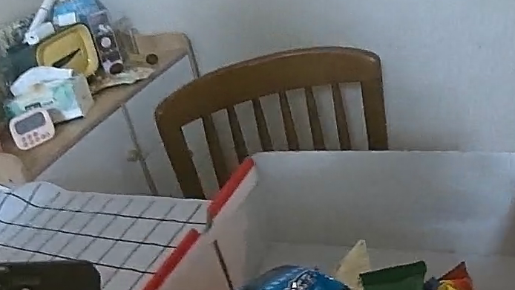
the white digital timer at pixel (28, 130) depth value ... 36.4 in
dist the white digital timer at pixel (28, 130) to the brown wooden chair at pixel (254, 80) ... 17.5 in
